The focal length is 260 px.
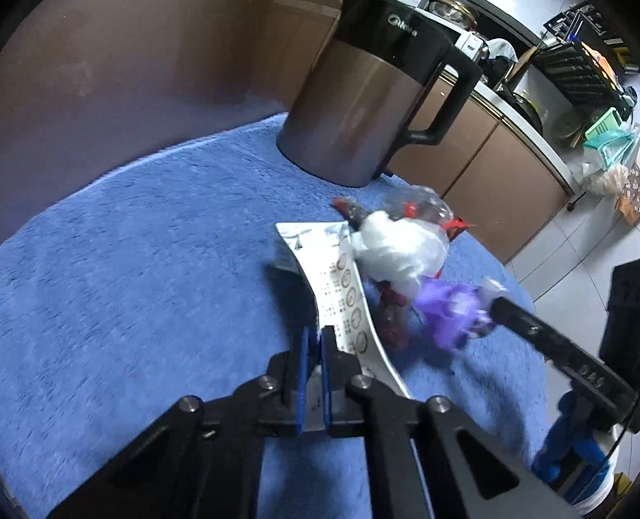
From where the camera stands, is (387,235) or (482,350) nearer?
(387,235)

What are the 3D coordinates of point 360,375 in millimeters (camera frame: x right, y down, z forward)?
(14, 40, 81)

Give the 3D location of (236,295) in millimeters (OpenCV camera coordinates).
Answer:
(-54, 23, 158)

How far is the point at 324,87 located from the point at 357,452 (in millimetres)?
330

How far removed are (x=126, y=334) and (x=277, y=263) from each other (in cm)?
11.7

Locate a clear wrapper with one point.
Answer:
(422, 203)

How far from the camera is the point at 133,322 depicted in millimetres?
115

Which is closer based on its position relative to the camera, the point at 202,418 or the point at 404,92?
the point at 202,418

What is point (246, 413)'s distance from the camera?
62mm

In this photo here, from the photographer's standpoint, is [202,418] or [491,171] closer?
[202,418]

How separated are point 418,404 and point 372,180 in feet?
1.090

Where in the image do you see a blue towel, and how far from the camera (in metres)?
(131, 277), 0.130 metres

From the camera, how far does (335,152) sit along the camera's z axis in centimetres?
27.9

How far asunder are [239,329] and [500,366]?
277mm

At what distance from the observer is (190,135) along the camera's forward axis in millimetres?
250

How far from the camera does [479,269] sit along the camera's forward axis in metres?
0.334

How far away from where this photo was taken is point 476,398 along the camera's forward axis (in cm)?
17.7

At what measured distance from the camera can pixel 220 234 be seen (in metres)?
0.183

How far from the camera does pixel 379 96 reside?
23.0cm
